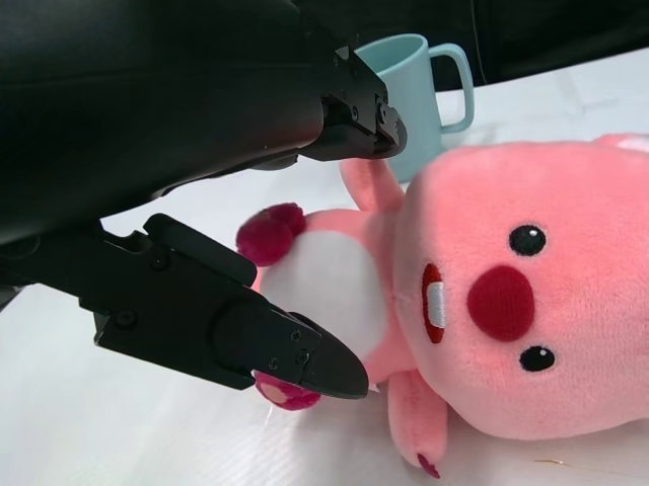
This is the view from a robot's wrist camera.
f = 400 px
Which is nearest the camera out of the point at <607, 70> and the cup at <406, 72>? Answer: cup at <406, 72>
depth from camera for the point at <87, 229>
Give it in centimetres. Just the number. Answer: 7.4
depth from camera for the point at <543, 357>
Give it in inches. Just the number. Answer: 4.9
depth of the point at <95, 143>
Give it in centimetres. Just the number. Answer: 5.6
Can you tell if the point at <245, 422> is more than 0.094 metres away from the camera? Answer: Yes
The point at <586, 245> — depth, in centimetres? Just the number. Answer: 12.2
